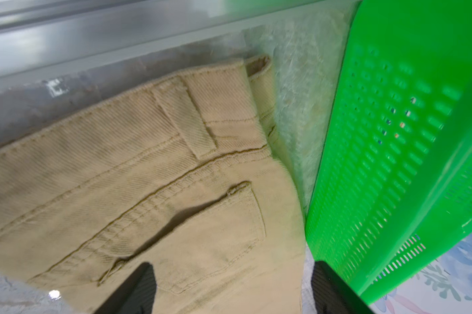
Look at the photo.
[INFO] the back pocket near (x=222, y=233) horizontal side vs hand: Left.
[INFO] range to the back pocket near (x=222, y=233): 8.5 inches.
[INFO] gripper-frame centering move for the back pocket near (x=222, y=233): 0.4 inches to the left, 3.2 inches down.
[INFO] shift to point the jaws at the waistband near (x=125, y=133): 2.3 inches to the left, 1.5 inches up.
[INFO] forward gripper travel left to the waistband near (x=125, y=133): 1.8 inches.
